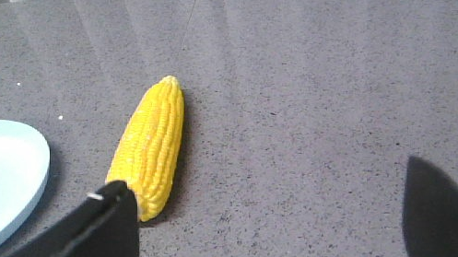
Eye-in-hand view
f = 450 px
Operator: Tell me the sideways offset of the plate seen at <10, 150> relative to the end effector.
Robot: 252 mm to the left.
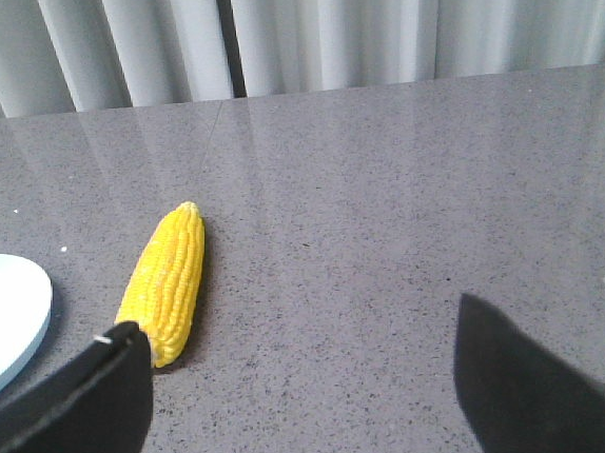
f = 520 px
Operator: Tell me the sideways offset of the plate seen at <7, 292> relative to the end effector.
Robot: 248 mm to the left.
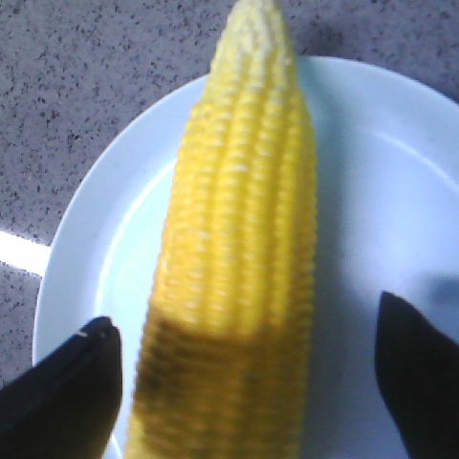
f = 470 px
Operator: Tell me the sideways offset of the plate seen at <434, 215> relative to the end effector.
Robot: 53 mm to the right.
